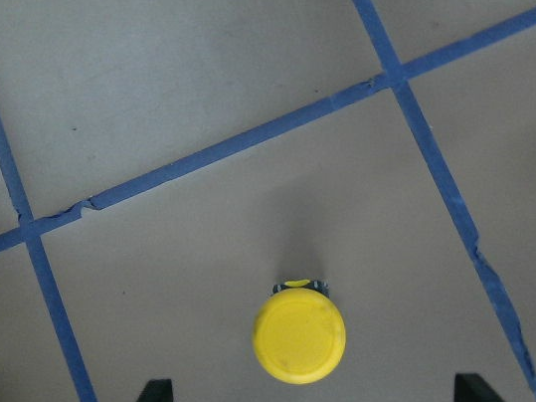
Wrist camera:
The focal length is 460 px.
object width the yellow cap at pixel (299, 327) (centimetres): 3.9
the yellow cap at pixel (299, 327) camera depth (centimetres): 19.2
